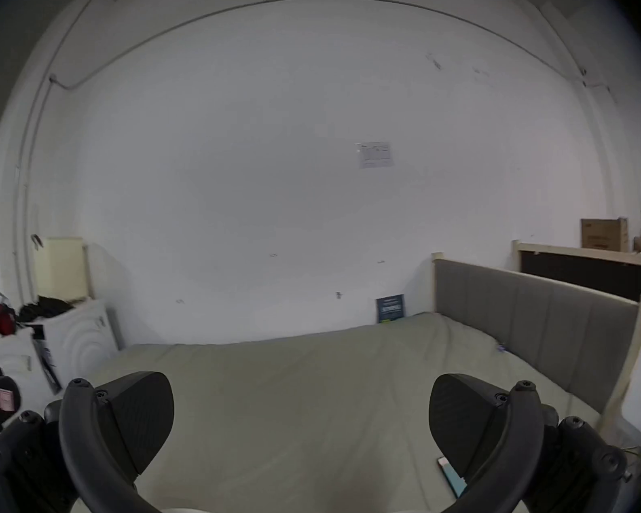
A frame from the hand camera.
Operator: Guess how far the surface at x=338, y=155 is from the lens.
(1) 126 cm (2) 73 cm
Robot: 1
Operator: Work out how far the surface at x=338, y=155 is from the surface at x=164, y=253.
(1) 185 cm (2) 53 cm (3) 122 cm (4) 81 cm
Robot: 3
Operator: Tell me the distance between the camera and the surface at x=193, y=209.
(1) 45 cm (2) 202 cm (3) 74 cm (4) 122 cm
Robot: 4
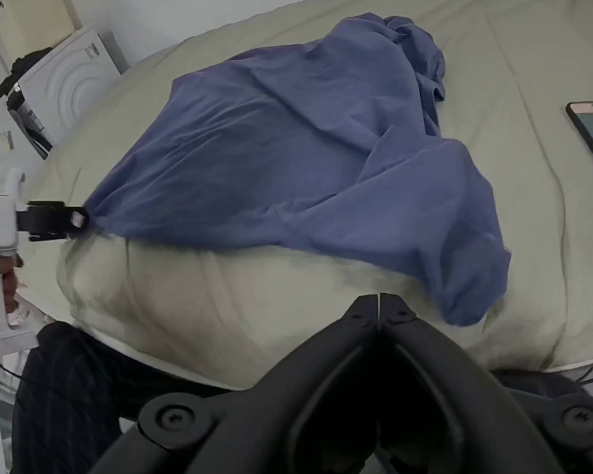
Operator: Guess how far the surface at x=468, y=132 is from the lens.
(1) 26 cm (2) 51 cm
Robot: 1
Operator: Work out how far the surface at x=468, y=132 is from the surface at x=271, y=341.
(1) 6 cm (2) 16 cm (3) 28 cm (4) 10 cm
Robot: 3
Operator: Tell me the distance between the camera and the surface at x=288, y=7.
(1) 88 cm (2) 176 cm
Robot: 1
